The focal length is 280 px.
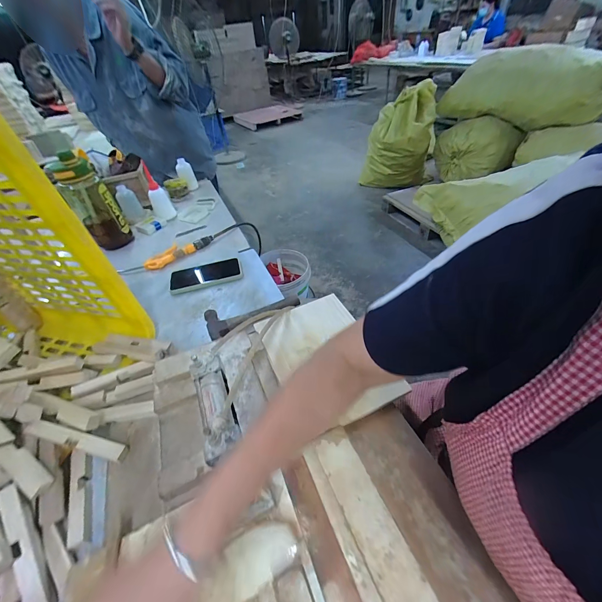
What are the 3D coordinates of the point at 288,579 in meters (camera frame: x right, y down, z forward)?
(-0.011, 0.257, 0.259)

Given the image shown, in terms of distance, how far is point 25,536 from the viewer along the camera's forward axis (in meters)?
0.322

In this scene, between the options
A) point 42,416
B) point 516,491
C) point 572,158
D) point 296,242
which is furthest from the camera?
point 296,242

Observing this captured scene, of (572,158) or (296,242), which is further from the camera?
(296,242)

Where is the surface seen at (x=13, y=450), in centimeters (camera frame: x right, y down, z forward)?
(-36.7, 19.0, 35.8)

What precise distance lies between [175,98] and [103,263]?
894 millimetres

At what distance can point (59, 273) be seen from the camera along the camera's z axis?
47.4 centimetres

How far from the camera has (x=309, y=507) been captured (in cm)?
29.8

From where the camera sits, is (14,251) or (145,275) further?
(145,275)

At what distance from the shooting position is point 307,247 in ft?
6.655

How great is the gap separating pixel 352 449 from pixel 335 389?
12.3 cm

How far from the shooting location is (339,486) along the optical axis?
1.060 feet

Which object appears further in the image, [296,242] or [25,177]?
[296,242]

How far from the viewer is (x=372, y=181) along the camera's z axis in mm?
2367

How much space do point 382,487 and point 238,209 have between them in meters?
2.244

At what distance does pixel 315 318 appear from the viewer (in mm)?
532

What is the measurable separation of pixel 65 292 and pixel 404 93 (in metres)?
2.226

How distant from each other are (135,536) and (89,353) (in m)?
0.354

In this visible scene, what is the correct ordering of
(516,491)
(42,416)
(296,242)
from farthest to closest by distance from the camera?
(296,242) → (42,416) → (516,491)

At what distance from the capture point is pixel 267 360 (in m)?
0.470

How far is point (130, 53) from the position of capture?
86.0cm

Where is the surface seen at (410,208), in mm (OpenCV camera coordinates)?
(770, -647, 1975)

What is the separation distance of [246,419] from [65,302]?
0.444 metres
